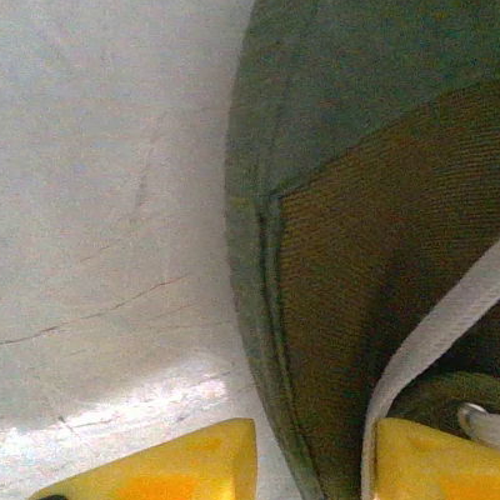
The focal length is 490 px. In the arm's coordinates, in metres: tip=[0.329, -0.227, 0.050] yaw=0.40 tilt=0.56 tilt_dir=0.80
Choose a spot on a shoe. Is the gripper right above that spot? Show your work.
Shoe: at (401, 125)
Where the gripper would land: (317, 444)
Gap right in the picture ≈ 0.015 m
Gap up in the picture ≈ 0.059 m
Picture right, in the arm's axes = (cos(yaw), sin(yaw)) = (cos(0.40), sin(0.40)) = (0.921, 0.389)
Picture up, in the arm's axes = (-sin(yaw), cos(yaw)) = (-0.389, 0.921)
Move = gap right * picture right + gap up * picture up = 0.015 * (0.921, 0.389) + 0.059 * (-0.389, 0.921) = (-0.009, 0.060) m
Goal = tip + move = (0.329, -0.227) + (-0.009, 0.060) = (0.320, -0.167) m
Distance to move = sqrt((-0.009)^2 + 0.060^2) = 0.061 m
Lined up (within 0.02 m)? 0.061 >= 0.02, so no
